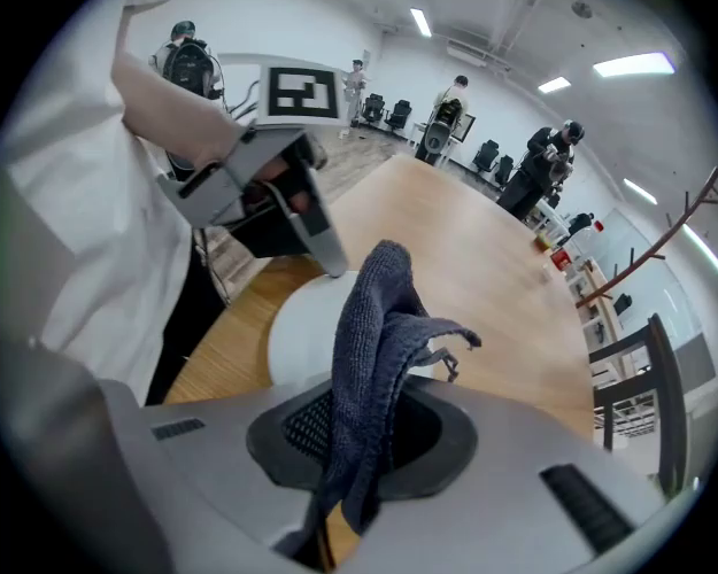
**Tell me if pixel <445, 392> is farther away than the plate near <299, 333>. Yes or no?**
no

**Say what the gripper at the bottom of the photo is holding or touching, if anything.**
It is holding a dark blue-grey cloth.

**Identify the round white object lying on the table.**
It appears to be a plate.

**What's the camera depth reading for pixel <318, 216> (metres)? Number only.**
0.132

**How much greater is the camera distance to pixel <514, 230> than to pixel <385, 239> (metres)? Number only.**
0.193

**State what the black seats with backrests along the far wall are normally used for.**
They are chairs, normally used for sitting on.

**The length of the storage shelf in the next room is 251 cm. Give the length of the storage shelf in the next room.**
The storage shelf is 251 cm long.

**Find the distance between pixel <461, 229> and the camera. Measure in metres. Number only.**
0.327

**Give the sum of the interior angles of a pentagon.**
The interior angles of a pentagon add up to 540 degrees.

